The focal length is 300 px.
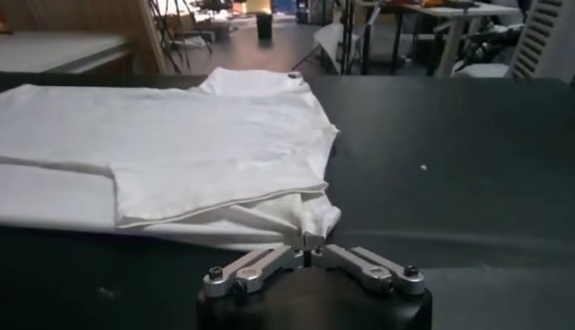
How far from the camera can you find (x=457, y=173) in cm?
31.4

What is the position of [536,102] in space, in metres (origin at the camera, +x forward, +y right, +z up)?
(0.455, 0.384, 0.104)

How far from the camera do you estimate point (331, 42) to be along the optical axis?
3.058 metres

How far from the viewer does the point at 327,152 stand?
334 millimetres

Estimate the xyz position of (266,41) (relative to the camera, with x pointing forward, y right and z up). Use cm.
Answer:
(459.0, -35.9, 199.5)

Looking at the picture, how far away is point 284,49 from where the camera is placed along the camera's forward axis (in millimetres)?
4134

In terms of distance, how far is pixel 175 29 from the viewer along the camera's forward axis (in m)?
4.553

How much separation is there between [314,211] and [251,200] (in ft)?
0.192

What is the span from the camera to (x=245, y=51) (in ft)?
13.476

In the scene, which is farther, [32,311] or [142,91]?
[142,91]

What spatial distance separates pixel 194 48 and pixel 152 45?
12.056 feet

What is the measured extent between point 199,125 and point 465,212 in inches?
13.03

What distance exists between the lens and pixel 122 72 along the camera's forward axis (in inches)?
45.14

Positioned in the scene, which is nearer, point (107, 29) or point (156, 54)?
point (156, 54)

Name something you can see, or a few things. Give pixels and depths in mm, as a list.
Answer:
- shirt (171, 148): 357 mm

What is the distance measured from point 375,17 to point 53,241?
2.091 m

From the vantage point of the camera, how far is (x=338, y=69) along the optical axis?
2997 millimetres

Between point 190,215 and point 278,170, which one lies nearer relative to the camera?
point 190,215
